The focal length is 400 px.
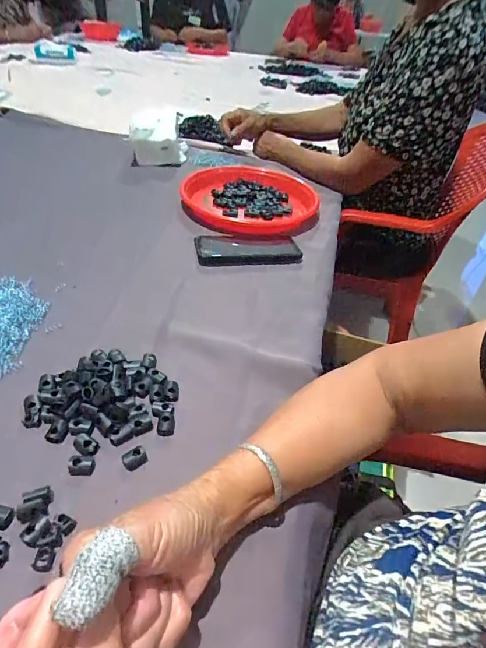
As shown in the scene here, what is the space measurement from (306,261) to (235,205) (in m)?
0.20

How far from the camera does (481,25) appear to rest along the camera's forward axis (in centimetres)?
64.6

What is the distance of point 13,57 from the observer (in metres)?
1.68

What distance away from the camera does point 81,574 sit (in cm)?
18.8

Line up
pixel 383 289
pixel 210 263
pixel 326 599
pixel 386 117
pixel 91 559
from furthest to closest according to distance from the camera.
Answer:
pixel 383 289 → pixel 386 117 → pixel 210 263 → pixel 326 599 → pixel 91 559

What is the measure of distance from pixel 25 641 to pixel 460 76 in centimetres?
86.5

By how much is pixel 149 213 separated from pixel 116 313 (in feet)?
1.33

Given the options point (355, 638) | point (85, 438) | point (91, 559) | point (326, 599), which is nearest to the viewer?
point (91, 559)

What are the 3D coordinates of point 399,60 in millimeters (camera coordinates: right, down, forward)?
(288, -485, 731)

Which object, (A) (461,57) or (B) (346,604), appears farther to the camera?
(A) (461,57)

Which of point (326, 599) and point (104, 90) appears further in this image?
point (104, 90)

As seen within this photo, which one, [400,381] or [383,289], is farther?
[383,289]

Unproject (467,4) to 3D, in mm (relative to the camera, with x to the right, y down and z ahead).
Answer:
(371, -529, 659)

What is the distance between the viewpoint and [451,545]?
0.900 ft

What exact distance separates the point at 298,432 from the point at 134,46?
90.73 inches

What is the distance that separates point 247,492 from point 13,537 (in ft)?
0.59

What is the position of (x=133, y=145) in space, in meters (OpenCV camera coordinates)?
(-0.239, -0.389, 0.868)

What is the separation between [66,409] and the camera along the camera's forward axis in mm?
370

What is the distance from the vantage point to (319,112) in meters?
0.96

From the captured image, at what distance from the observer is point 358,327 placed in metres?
1.42

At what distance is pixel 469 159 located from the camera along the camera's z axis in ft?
3.28

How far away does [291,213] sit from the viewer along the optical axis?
74.0cm

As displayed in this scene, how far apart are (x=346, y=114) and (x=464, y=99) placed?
34.6cm
